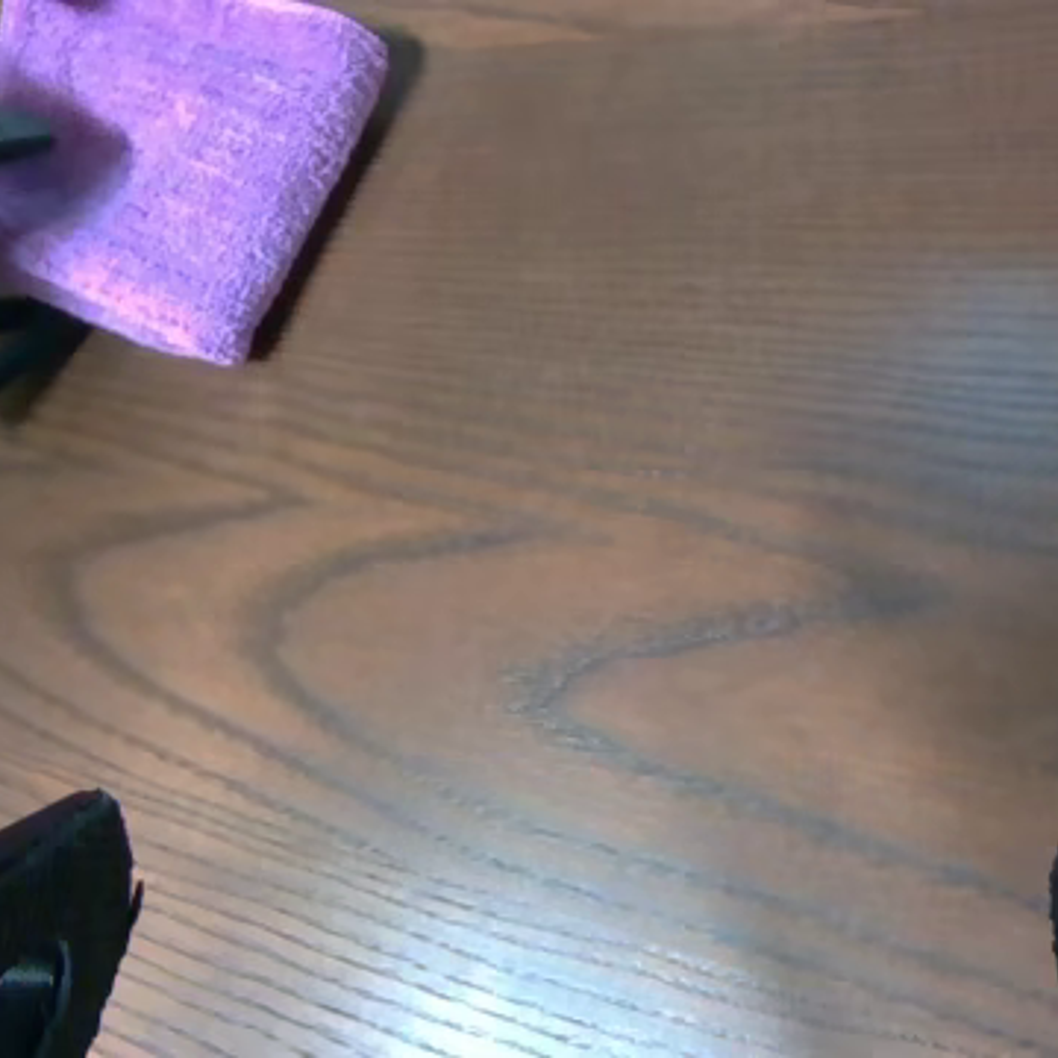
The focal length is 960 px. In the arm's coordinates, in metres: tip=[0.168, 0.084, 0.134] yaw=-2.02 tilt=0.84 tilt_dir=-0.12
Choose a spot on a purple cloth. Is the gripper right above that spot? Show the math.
Purple cloth: pixel (201, 98)
Where the gripper would land: (796, 876)
Offset right in the picture ~ -0.184 m
Offset up in the picture ~ 0.258 m
Picture right, in the arm's axes = (cos(yaw), sin(yaw)) = (cos(-2.02), sin(-2.02)) = (-0.434, -0.901)
Picture up, in the arm's axes = (-sin(yaw), cos(yaw)) = (0.901, -0.434)
Move = offset right * picture right + offset up * picture up = -0.184 * (-0.434, -0.901) + 0.258 * (0.901, -0.434) = (0.312, 0.054) m
New position = tip + move = (0.168, 0.084) + (0.312, 0.054) = (0.480, 0.138) m
Distance to move = sqrt(0.312**2 + 0.054**2) = 0.317 m
Lined up (within 0.02 m)? 0.317 >= 0.02, so no
